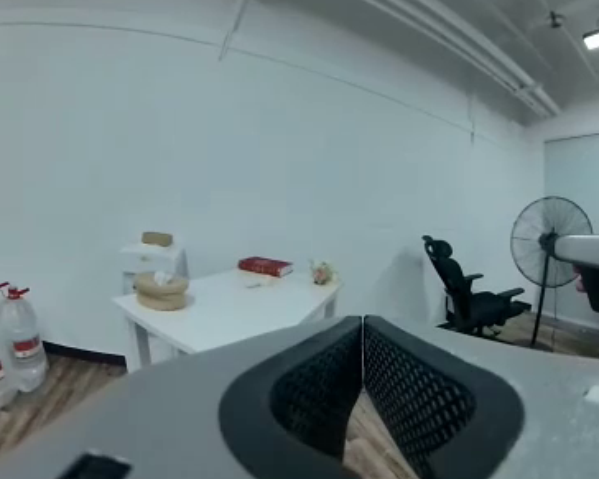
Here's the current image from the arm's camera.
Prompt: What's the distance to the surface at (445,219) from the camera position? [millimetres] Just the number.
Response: 2181

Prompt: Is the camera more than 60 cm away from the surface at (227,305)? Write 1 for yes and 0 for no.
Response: 1

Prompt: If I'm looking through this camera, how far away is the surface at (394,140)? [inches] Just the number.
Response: 75.7

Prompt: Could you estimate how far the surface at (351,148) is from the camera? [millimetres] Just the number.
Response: 1828

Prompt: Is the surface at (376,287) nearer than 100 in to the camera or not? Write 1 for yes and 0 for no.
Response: 1

